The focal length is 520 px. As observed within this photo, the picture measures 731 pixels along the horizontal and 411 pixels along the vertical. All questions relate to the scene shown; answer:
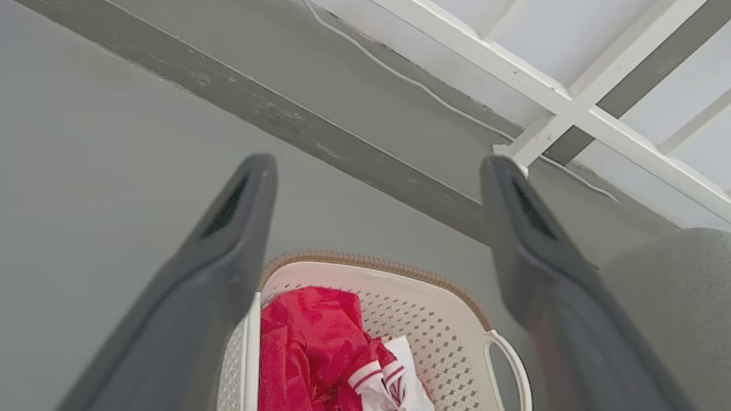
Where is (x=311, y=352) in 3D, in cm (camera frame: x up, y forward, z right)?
(-14.3, 52.6, -5.4)

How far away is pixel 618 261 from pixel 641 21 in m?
0.378

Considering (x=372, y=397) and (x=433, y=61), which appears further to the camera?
(x=433, y=61)

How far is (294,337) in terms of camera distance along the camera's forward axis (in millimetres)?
511

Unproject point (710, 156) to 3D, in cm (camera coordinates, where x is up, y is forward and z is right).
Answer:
(9.4, 99.3, 67.2)

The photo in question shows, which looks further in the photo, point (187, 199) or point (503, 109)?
point (503, 109)

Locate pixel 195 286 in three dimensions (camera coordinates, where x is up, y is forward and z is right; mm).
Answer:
(-12, 78, -25)

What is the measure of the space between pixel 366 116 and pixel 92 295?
1.595 feet

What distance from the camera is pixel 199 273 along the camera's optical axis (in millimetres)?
80

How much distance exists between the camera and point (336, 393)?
0.568 m

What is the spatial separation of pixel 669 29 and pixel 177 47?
0.744 metres

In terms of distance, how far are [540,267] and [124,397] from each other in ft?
0.198

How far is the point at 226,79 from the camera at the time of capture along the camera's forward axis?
0.750 m

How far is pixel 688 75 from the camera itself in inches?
40.13

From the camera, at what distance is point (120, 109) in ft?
2.239

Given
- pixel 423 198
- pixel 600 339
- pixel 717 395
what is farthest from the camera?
pixel 423 198

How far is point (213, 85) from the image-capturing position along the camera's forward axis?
0.756 metres

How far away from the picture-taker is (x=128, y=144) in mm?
657

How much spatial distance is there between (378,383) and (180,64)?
522 mm

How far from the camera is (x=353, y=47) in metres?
0.974

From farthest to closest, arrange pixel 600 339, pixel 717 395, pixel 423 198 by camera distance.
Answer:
pixel 423 198
pixel 717 395
pixel 600 339

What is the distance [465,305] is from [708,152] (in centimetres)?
70.6
